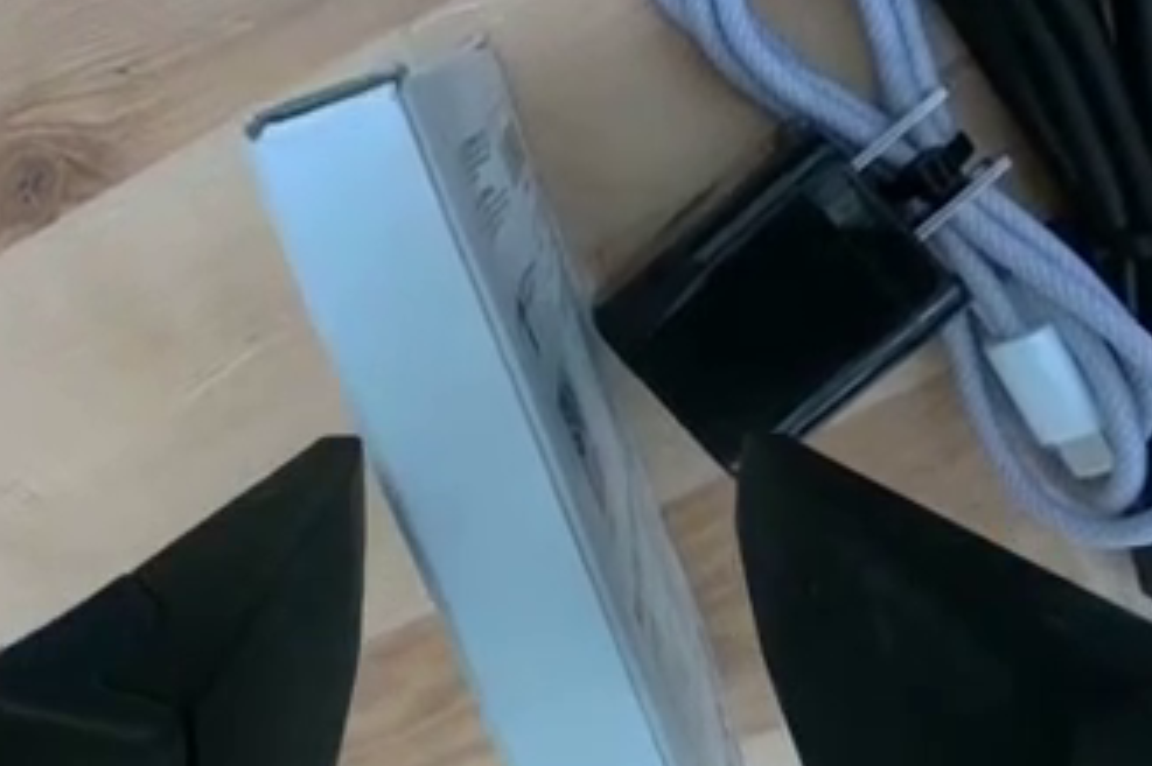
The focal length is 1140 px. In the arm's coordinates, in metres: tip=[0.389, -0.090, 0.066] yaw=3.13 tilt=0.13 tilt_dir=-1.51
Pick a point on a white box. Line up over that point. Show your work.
White box: at (446, 309)
Where the gripper would land: (564, 488)
Gap right in the picture ~ -0.011 m
Gap up in the picture ~ 0.021 m
Picture right, in the arm's axes = (cos(yaw), sin(yaw)) = (cos(3.13), sin(3.13)) = (-1.000, 0.012)
Picture up, in the arm's axes = (-sin(yaw), cos(yaw)) = (-0.012, -1.000)
Move = gap right * picture right + gap up * picture up = -0.011 * (-1.000, 0.012) + 0.021 * (-0.012, -1.000) = (0.011, -0.021) m
Target = tip + move = (0.389, -0.090) + (0.011, -0.021) = (0.400, -0.111) m
Distance to move = sqrt(0.011**2 + (-0.021)**2) = 0.024 m
Lined up before moving (within 0.02 m)? 0.024 >= 0.02, so no
